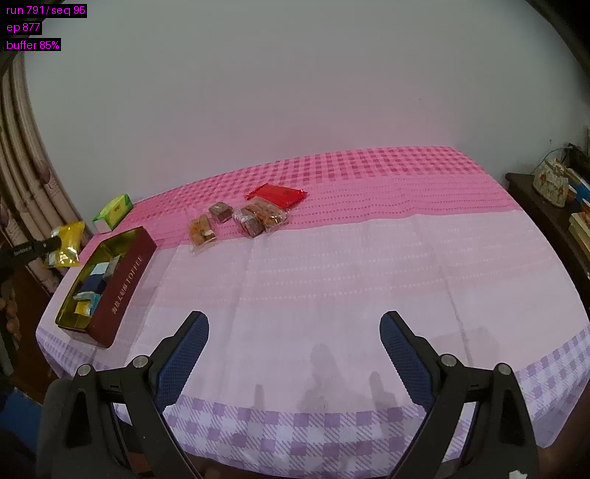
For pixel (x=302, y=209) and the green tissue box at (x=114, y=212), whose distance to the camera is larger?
The green tissue box at (x=114, y=212)

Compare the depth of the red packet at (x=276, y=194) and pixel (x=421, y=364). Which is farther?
The red packet at (x=276, y=194)

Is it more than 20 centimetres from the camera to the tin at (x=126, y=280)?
Yes

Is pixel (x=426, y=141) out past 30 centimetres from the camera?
Yes

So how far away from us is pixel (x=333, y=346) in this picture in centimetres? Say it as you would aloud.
Nineteen centimetres

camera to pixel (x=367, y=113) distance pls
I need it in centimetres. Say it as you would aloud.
Forty-four centimetres

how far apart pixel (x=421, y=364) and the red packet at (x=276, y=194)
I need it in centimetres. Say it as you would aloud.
Thirty-seven centimetres

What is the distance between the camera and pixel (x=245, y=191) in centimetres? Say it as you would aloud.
Forty-six centimetres

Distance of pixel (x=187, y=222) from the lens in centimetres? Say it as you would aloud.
Forty-three centimetres

